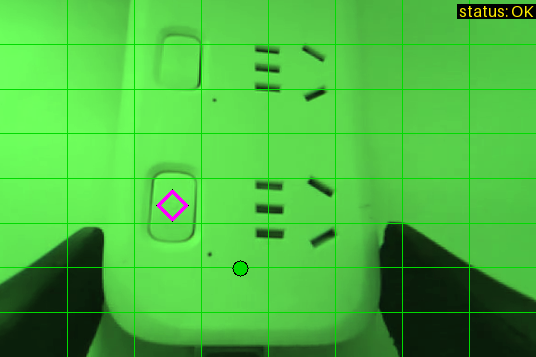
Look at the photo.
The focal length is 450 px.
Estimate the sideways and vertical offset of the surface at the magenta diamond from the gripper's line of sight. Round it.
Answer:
Left by 2 cm and up by 2 cm
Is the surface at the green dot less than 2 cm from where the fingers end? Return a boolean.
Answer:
True
